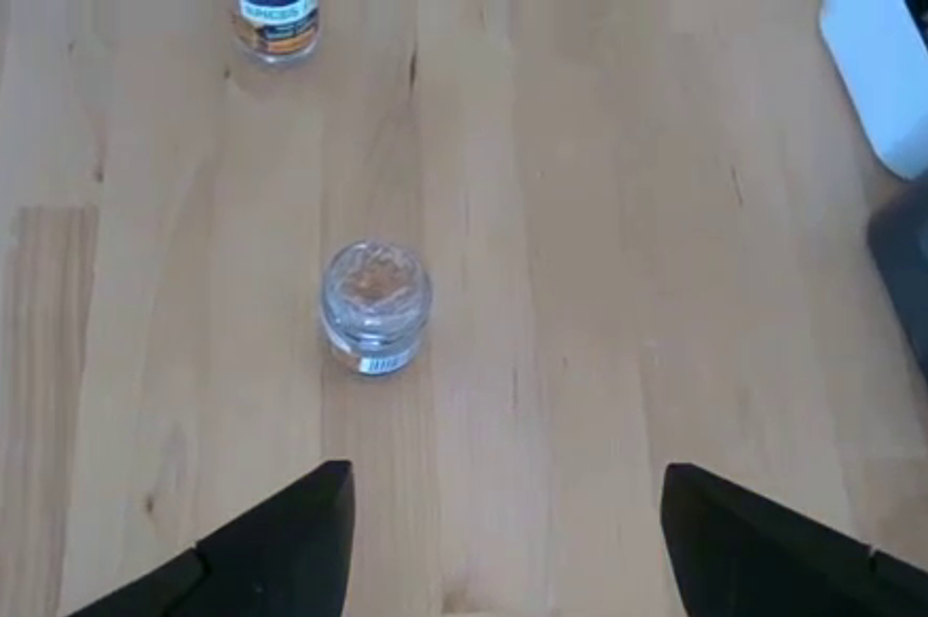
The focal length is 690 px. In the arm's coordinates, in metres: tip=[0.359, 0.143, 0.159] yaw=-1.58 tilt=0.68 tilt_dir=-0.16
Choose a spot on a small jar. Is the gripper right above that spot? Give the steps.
Small jar: pixel (377, 284)
Going straight down, the gripper lands at: (421, 555)
Error right in the image ≈ -0.023 m
Error up in the image ≈ 0.090 m
Image right, in the arm's axes = (cos(yaw), sin(yaw)) = (cos(-1.58), sin(-1.58)) = (-0.009, -1.000)
Image up, in the arm's axes = (-sin(yaw), cos(yaw)) = (1.000, -0.009)
Move = error right × image right + error up × image up = -0.023 × (-0.009, -1.000) + 0.090 × (1.000, -0.009) = (0.090, 0.022) m
New position = tip + move = (0.359, 0.143) + (0.090, 0.022) = (0.449, 0.165) m
Distance to move = √(0.090² + 0.022²) = 0.093 m
Lined up (within 0.02 m)? 0.093 ≥ 0.02, so no
